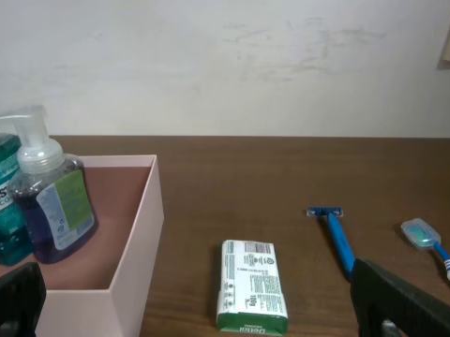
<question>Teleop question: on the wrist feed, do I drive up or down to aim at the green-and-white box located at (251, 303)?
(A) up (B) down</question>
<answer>B</answer>
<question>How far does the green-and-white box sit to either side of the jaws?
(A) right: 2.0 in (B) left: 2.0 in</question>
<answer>A</answer>
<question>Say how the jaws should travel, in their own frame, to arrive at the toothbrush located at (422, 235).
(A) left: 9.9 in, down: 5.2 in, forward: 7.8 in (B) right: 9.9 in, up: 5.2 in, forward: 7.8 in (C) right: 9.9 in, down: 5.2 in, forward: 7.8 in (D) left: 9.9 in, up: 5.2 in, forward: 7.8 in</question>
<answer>C</answer>
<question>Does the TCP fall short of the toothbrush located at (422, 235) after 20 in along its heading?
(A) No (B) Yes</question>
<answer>A</answer>
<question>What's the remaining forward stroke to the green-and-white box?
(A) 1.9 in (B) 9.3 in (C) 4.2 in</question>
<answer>C</answer>
